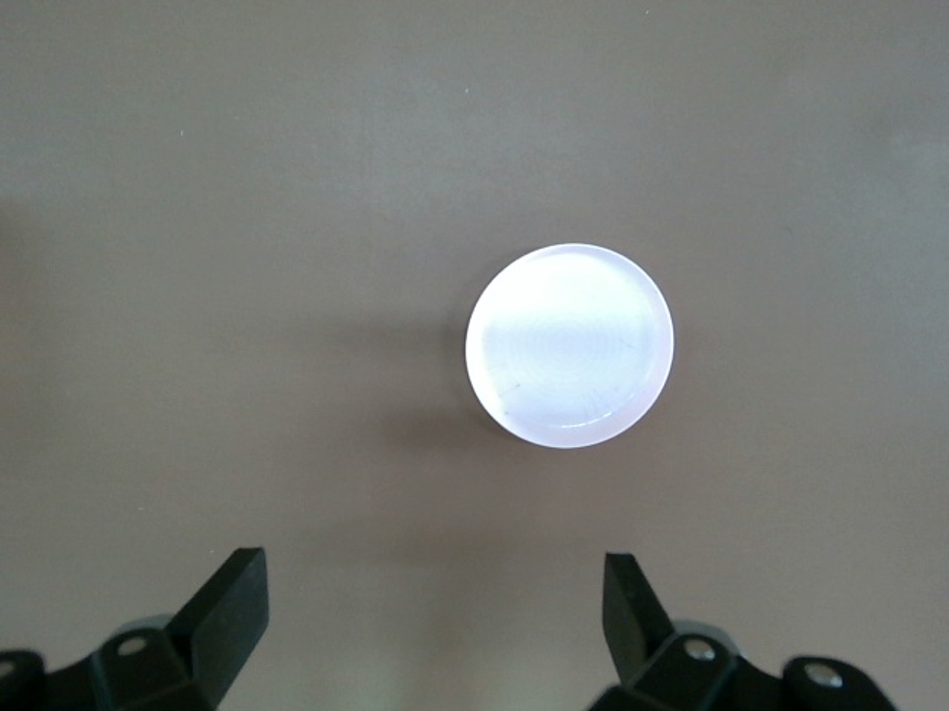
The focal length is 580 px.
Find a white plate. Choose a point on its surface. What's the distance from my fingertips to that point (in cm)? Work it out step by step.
Where the fingertips would meet: at (440, 566), depth: about 16.4 cm
White plate: at (568, 347), depth: about 52.6 cm
Ahead = object depth - fingertip depth = 52.6 - 16.4 = 36.2 cm
Right of the fingertips: about 9.4 cm
Down from the fingertips: about -6.9 cm
Distance = sqrt(ahead^2 + right^2 + down^2) = sqrt(36.2^2 + 9.4^2 + (-6.9)^2) = 38.0 cm
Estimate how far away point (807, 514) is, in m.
0.57
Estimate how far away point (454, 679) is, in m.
0.60
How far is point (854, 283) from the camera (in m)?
0.52
